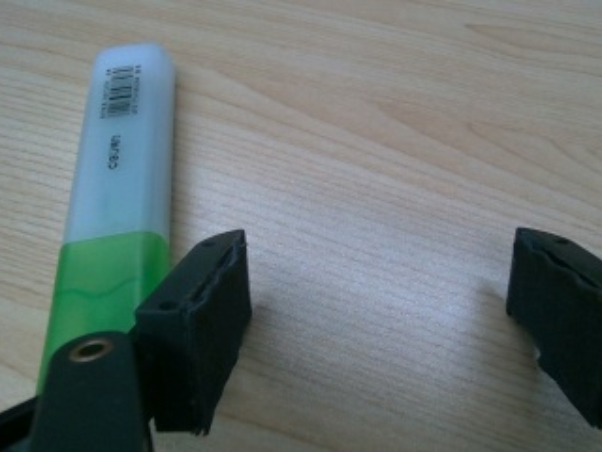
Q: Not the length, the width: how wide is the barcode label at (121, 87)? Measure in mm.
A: 11 millimeters.
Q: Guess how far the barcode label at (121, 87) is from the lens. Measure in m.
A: 0.125 meters.
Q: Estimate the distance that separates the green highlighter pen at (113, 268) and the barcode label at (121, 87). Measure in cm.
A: 6.3 centimeters.
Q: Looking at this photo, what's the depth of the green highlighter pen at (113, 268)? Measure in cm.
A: 9.4 centimeters.
